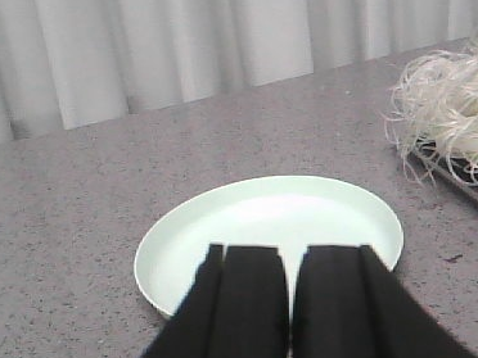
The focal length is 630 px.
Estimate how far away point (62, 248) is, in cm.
49.4
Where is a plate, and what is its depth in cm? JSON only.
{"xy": [285, 212], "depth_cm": 49.8}
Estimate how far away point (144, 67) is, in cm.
77.5
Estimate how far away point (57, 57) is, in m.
0.700
